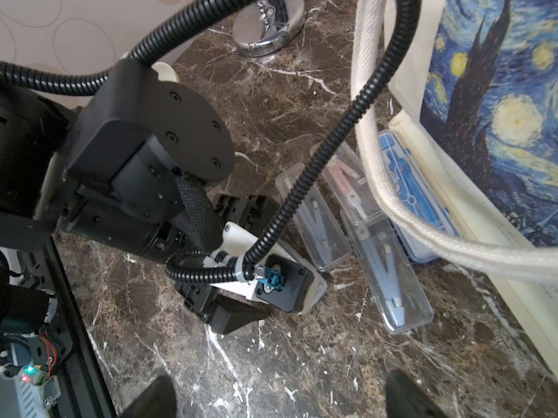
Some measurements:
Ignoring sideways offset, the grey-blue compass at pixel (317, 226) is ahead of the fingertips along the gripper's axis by 9.1 inches.
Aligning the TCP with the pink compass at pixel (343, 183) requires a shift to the right.
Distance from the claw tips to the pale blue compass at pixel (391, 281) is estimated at 8.3 inches.
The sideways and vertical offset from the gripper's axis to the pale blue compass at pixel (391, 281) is 4.4 inches right and 3.0 inches down.
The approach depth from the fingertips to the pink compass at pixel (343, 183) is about 9.6 inches.
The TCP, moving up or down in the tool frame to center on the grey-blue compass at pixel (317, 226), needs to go 2.0 inches down.
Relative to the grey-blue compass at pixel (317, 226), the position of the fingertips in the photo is lower.
